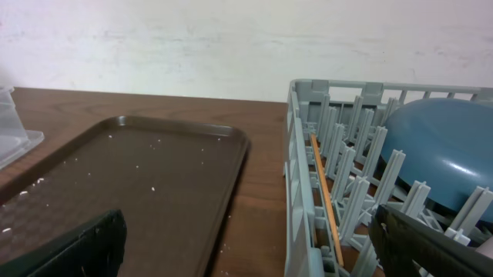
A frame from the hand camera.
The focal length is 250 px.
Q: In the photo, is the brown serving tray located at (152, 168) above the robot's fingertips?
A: Yes.
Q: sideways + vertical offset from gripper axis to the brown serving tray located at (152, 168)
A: To line the gripper up with the brown serving tray located at (152, 168) in its own frame, it should move 5.6 inches to the left and 5.2 inches down.
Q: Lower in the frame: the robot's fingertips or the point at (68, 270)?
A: In the frame, the point at (68, 270) appears lower than the robot's fingertips.
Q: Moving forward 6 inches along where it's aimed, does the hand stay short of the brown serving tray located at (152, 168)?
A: Yes
